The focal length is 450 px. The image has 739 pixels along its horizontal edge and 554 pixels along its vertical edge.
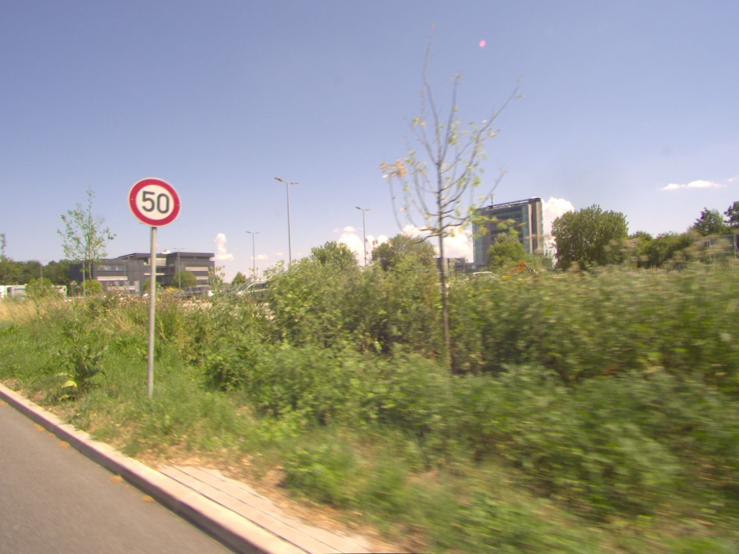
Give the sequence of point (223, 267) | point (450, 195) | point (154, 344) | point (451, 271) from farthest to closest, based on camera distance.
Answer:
1. point (223, 267)
2. point (154, 344)
3. point (451, 271)
4. point (450, 195)

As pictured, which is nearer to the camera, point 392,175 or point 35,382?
point 392,175

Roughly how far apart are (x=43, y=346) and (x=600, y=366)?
34.5ft

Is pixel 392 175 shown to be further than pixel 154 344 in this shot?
No

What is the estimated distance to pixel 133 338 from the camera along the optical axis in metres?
9.02

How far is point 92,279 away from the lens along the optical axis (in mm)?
16374

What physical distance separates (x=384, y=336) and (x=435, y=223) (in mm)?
2608

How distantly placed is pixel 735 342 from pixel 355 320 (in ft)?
16.0

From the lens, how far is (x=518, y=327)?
5059 millimetres

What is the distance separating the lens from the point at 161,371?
668 centimetres

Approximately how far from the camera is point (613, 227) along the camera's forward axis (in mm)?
42153

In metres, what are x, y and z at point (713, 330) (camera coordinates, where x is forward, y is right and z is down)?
(3.98, 3.08, 0.46)

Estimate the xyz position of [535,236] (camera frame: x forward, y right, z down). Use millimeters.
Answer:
(5166, 1900, -449)

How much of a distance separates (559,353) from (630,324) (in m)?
0.77

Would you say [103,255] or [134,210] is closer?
[134,210]

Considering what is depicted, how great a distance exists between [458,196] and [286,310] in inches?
118

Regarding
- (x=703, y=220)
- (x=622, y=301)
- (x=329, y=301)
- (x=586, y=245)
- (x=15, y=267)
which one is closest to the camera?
(x=622, y=301)

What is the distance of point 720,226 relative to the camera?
69514 millimetres

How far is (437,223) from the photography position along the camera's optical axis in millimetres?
6030

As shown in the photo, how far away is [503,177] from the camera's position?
252 inches

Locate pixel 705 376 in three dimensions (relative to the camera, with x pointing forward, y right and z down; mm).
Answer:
(4087, 3093, 880)

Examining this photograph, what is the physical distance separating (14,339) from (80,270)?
5052mm

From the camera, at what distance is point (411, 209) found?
6.02 meters
